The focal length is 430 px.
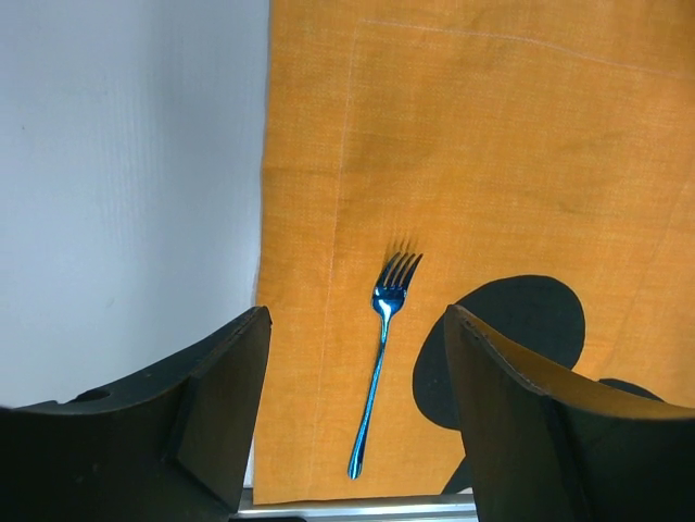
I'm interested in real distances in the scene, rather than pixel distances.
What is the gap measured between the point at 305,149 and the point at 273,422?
0.201m

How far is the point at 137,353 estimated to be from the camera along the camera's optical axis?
281 mm

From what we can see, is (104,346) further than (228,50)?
Yes

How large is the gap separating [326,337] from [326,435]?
9.1 cm

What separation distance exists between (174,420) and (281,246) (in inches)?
7.62

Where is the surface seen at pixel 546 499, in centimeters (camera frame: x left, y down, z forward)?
(-3.3, 4.1, 7.2)

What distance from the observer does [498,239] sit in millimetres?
286

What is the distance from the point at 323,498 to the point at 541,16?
1.271 feet

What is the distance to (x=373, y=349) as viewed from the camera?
305 millimetres

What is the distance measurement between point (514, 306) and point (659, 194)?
0.126 metres

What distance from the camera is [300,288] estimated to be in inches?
10.87

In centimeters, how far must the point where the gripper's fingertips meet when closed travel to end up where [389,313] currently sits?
14.9

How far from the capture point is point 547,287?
0.310 meters

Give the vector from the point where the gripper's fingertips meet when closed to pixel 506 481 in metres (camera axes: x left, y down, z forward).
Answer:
(-0.031, 0.026, -0.062)

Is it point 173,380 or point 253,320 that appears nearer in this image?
point 173,380

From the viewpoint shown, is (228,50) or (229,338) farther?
(228,50)

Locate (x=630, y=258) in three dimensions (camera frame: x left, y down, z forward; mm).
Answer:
(-205, -3, 311)

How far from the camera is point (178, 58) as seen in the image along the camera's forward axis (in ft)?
0.715

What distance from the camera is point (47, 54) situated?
209 millimetres

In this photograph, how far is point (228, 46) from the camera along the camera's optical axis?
22.0 cm

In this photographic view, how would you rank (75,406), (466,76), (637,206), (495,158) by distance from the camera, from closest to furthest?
(75,406) → (466,76) → (495,158) → (637,206)

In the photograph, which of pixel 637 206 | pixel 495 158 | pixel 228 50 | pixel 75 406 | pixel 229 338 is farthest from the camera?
pixel 637 206

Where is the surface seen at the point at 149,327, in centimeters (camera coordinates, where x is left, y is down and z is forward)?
(13.3, 4.3, 27.5)

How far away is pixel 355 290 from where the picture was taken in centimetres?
28.3

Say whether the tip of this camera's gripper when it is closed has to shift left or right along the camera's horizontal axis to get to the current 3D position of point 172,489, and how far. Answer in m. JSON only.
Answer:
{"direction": "left", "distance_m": 0.033}

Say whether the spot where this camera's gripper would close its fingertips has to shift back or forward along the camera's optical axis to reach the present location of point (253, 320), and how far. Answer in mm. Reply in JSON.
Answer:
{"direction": "back", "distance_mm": 21}

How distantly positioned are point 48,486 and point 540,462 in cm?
7.1
